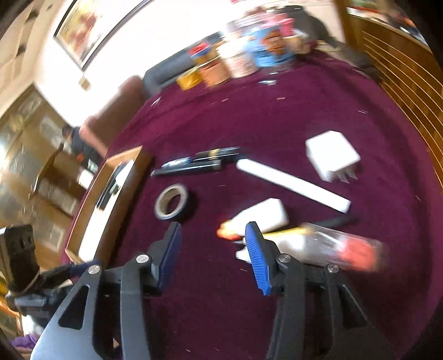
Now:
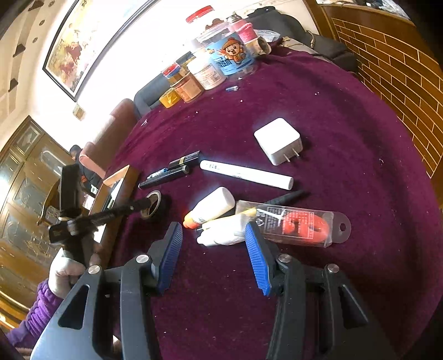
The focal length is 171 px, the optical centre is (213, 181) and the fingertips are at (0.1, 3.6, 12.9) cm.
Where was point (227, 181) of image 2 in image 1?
[271, 189]
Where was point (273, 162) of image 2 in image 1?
[325, 177]
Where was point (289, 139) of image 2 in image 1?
[346, 157]
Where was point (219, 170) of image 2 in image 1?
[262, 174]
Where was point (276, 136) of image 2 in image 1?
[332, 152]
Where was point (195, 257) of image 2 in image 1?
[231, 273]
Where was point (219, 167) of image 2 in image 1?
[262, 171]
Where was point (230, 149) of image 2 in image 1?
[271, 150]
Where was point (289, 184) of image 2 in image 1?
[346, 207]
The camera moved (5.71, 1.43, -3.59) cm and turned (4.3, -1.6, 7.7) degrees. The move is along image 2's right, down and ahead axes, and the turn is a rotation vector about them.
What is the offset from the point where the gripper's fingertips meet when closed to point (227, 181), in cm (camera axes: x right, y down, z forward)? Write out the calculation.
Match in image 1: (271, 189)
Lens distortion: small
With the camera's turn undone = (271, 189) rotated by (-4.3, 1.6, -7.7) degrees = (278, 194)
Disparity in x = 278 - 227 = 51 px
Pixels from centre = 278 - 213 = 65 px
Depth = (focal length * move right - pixels from centre * move ahead) / disparity = (171 * 5.71 - 65 * (-3.59)) / 51 = (976.41 - (-233.35)) / 51 = 1209.76 / 51 = 23.7 cm
Right of the camera = (x - centre x) * depth / focal length = (227 - 213) * 23.7 / 171 = 1.9 cm
Down from the camera = (y - centre y) * depth / focal length = (181 - 181) * 23.7 / 171 = 0.0 cm
Offset = (right, down, depth) - fingertips = (1.9, 0.0, 23.7) - (0.1, 3.6, 12.9) = (1.8, -3.6, 10.8) cm
Between the fingers? no
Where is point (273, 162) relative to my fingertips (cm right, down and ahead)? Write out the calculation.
Match in image 1: (325, 177)
Lens distortion: too large to triangulate
Depth by eye: about 19.1 cm
Right of the camera: about 7.2 cm
Down from the camera: about -2.3 cm
Offset = (right, down, depth) - fingertips = (7.2, -2.3, 19.1) - (0.1, 3.6, 12.9) = (7.1, -5.9, 6.2) cm
Between the fingers? no
